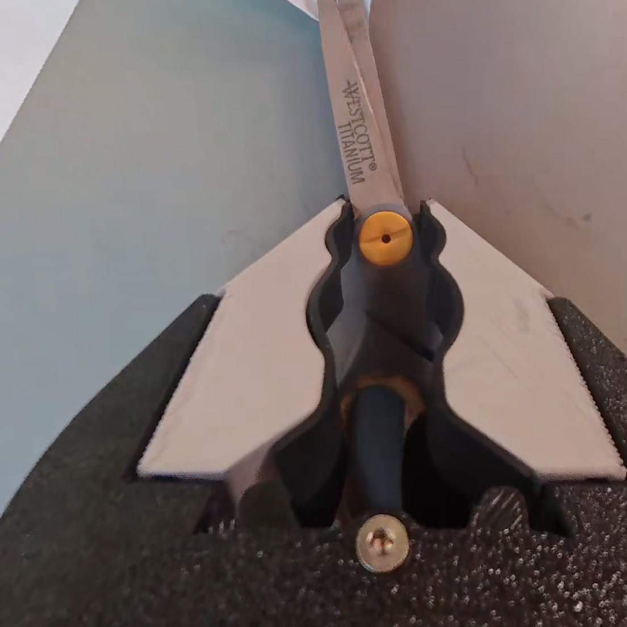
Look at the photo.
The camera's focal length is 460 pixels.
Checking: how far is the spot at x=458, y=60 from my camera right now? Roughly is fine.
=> 14 cm.
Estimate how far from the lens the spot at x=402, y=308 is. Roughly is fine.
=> 15 cm.
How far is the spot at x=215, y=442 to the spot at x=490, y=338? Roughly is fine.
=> 5 cm.
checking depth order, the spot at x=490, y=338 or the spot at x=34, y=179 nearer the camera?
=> The spot at x=490, y=338.
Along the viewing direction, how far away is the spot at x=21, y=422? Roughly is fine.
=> 18 cm.
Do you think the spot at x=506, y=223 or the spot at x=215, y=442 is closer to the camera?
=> The spot at x=215, y=442.
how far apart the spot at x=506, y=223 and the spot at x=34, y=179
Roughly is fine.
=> 17 cm.
